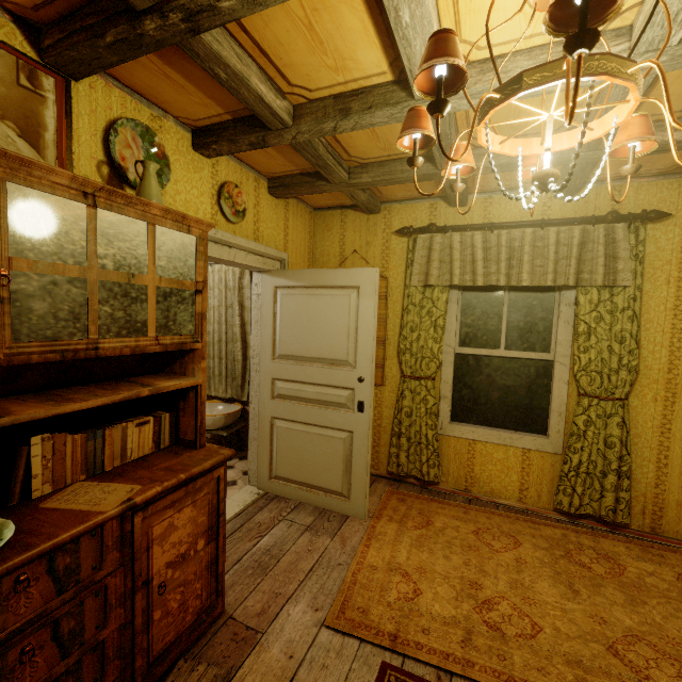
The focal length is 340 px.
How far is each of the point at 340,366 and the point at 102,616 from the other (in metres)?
2.02

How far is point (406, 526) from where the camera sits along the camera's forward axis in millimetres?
2816

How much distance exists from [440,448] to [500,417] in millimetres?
650

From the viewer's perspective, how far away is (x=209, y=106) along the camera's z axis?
6.56ft

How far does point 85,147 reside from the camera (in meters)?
1.70

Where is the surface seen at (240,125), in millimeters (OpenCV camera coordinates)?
(-625, -1339, 2115)

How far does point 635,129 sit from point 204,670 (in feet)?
9.67

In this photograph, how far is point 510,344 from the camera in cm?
321

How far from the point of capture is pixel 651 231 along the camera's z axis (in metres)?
2.69

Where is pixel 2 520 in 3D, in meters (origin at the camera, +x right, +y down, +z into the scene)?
(-1.14, 0.61, 1.15)

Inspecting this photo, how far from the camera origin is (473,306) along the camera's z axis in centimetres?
333

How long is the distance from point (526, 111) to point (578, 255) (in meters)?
1.35

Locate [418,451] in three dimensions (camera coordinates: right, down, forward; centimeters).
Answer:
(77, 110, 342)

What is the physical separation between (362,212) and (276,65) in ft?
6.73

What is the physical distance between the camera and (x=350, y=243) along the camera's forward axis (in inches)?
146

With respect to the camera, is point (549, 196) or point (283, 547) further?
point (549, 196)

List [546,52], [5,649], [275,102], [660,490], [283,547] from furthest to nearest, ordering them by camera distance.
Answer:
[660,490], [283,547], [275,102], [546,52], [5,649]

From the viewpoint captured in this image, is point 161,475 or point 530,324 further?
point 530,324

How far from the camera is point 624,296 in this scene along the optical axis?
8.74 ft

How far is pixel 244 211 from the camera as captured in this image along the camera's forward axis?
2.74m

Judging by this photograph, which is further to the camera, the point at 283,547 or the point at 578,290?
the point at 578,290

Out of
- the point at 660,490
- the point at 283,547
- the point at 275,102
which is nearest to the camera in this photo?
the point at 275,102

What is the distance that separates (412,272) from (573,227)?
1.32 m
